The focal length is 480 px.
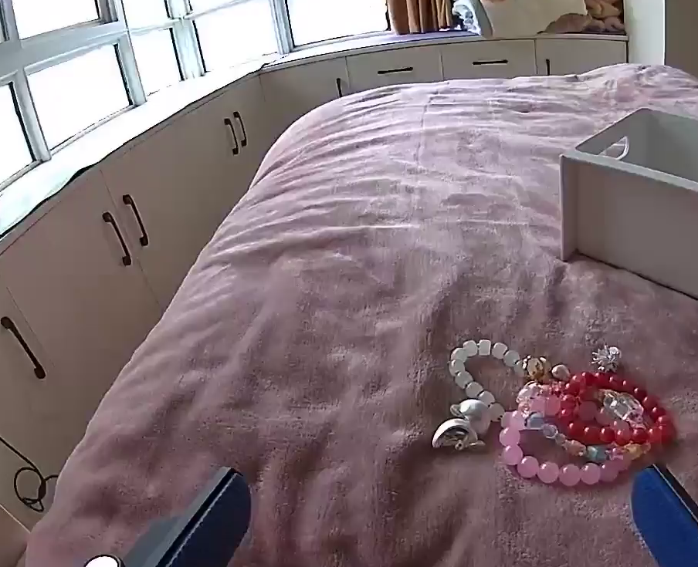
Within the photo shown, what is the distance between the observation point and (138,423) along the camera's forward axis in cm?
30.6

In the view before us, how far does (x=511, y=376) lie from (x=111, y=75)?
2158 mm

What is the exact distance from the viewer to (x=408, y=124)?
0.705 meters

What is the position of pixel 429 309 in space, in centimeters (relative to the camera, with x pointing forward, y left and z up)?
(34.1, -5.9, -1.9)

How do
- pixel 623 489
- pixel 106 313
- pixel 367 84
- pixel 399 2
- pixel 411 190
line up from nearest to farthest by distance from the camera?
pixel 623 489 → pixel 411 190 → pixel 106 313 → pixel 367 84 → pixel 399 2

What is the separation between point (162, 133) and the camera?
44.66 inches

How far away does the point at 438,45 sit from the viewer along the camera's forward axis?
5.276 ft

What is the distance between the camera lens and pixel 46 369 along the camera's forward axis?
71.2cm

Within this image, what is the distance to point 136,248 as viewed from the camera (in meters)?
1.017

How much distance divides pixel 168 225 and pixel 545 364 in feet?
3.513

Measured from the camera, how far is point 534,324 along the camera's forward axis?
0.314 meters

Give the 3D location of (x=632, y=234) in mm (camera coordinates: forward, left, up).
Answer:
(321, -217, 43)

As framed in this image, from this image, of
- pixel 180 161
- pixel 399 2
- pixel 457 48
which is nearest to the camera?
pixel 180 161

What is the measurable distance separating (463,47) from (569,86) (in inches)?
38.91

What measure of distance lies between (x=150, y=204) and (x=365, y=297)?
0.894 m

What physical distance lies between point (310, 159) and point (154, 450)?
1.572 feet

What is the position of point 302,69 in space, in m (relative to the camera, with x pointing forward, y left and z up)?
(1.734, 0.211, 0.840)

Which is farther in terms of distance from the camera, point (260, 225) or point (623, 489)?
point (260, 225)

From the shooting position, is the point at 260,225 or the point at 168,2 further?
the point at 168,2

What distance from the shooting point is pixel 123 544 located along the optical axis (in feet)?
0.747

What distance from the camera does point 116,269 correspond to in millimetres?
943

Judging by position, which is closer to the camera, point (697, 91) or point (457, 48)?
point (697, 91)

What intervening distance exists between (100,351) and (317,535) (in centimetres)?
80.7
